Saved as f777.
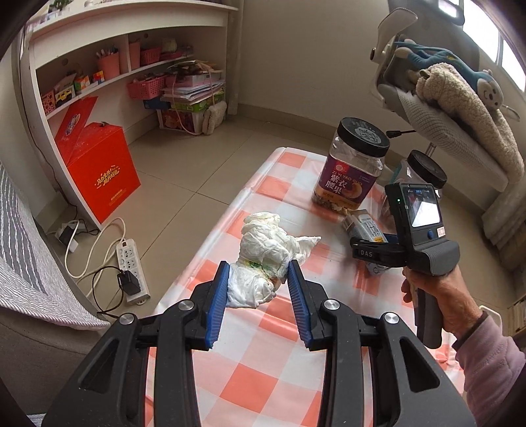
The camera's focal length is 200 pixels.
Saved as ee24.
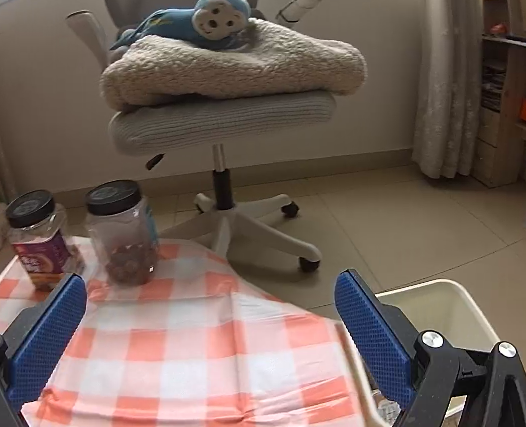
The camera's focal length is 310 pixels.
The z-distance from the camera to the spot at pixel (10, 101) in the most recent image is 973 mm.
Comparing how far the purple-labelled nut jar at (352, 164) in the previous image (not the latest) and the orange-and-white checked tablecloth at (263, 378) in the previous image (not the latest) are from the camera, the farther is the purple-labelled nut jar.
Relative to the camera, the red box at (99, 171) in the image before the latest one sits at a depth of 531 mm.
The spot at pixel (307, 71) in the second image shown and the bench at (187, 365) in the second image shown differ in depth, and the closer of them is the bench at (187, 365) in the second image shown.
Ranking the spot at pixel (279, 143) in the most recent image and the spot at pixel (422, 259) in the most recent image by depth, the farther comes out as the spot at pixel (279, 143) in the most recent image.
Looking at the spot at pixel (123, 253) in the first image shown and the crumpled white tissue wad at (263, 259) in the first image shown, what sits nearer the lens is the crumpled white tissue wad at (263, 259) in the first image shown.
